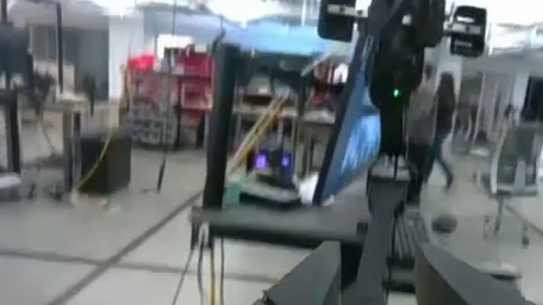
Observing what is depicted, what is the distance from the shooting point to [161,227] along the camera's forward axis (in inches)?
163.57

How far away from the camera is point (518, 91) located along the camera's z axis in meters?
4.220

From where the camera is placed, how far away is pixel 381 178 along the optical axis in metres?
0.799

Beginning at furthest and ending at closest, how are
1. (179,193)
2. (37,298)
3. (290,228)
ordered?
(179,193) → (37,298) → (290,228)

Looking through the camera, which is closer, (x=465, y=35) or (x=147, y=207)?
(x=465, y=35)

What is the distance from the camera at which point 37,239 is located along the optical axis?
12.345ft

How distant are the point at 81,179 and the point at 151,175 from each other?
896mm

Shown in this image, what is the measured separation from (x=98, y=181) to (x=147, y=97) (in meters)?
1.003

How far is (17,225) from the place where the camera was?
158.84 inches

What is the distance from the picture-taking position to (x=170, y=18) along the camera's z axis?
15.824 feet

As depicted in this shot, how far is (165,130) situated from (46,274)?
2.125m

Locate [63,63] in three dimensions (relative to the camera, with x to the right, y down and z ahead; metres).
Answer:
(-2.054, -0.881, 4.949)

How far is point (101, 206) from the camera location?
459.7 cm

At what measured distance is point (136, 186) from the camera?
5.210m

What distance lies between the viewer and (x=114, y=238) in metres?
3.848

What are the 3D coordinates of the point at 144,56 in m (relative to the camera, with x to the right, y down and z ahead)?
(-1.262, -0.968, 4.921)

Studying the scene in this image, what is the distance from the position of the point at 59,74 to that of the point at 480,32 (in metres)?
5.083

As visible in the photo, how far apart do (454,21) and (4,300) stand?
3185 millimetres

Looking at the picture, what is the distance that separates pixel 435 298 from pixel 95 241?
400.5cm

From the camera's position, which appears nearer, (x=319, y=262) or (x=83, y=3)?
(x=319, y=262)

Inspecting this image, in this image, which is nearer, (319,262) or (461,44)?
(319,262)

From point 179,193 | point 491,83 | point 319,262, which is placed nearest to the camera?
point 319,262

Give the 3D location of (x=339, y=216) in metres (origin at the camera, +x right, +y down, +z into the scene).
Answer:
(0.198, 0.184, 1.287)
